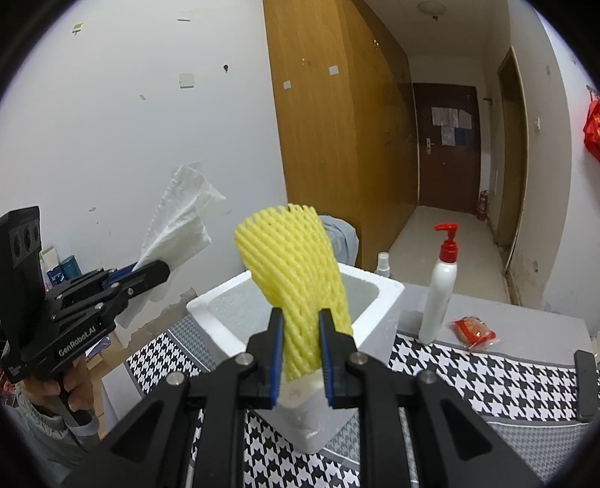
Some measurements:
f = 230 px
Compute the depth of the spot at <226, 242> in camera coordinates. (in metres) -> Roughly 1.334 metres from the viewpoint.
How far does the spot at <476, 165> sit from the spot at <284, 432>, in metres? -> Looks like 3.853 metres.
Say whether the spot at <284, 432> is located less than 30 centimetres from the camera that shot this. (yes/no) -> yes
